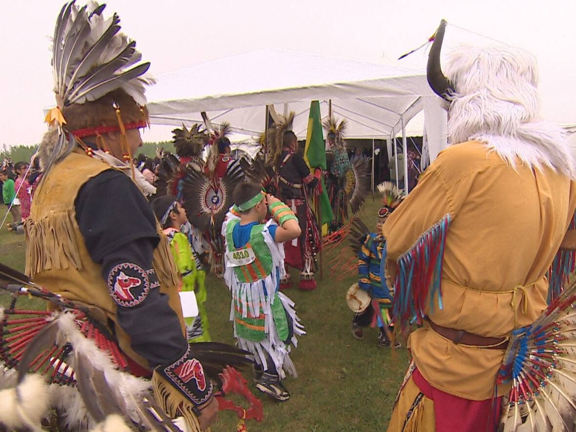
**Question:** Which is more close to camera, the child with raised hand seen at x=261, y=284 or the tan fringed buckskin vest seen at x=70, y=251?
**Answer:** The tan fringed buckskin vest sits closer.

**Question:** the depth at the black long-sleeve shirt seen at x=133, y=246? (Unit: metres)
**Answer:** Roughly 1.404 metres from the viewpoint.

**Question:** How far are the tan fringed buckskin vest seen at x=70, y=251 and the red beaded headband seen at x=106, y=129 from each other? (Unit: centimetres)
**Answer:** Looks like 36.8 centimetres.

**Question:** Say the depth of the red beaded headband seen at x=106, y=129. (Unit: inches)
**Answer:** I'd say 61.3 inches.

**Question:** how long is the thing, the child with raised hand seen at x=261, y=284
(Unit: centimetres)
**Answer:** That's around 108.8 centimetres.

